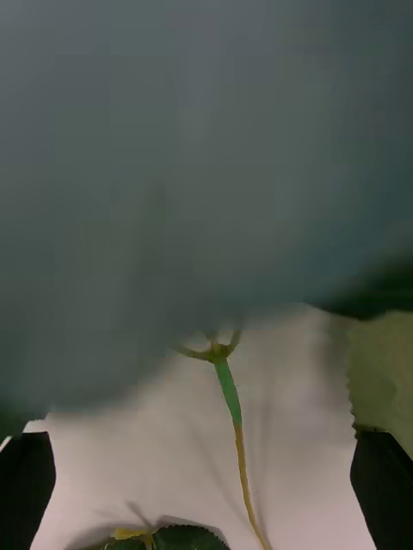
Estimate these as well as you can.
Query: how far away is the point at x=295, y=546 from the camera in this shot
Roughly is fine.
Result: 18 centimeters
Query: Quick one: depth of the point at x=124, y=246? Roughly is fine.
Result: 11 centimeters
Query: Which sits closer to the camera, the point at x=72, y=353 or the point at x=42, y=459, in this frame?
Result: The point at x=42, y=459
